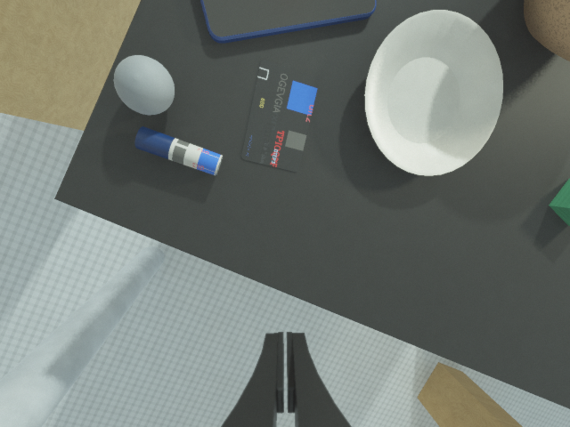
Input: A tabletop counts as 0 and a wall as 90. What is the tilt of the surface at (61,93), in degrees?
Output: 90°
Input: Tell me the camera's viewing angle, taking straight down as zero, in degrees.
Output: 15°
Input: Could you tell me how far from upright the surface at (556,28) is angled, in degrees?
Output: 30°
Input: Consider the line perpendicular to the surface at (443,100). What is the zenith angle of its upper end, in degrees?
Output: 0°
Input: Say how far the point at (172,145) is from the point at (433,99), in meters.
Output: 0.244 metres
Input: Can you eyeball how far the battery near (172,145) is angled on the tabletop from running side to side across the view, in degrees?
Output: 20°
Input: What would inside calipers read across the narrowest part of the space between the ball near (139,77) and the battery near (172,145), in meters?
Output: 0.010 metres
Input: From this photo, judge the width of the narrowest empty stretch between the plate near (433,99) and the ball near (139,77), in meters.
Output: 0.155 metres
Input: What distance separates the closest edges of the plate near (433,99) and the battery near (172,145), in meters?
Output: 0.130 metres
